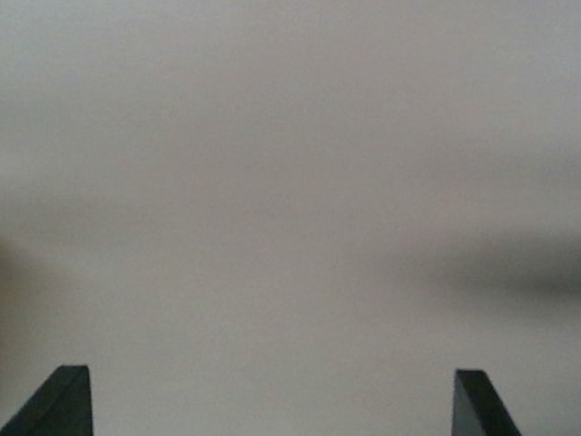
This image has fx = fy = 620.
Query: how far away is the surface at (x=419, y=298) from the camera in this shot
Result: Somewhere near 21.1 in.
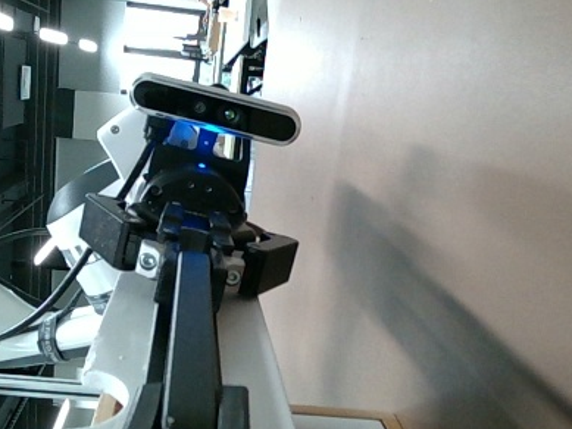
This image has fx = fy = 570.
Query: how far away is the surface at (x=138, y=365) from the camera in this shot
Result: Somewhere near 8.4 in.
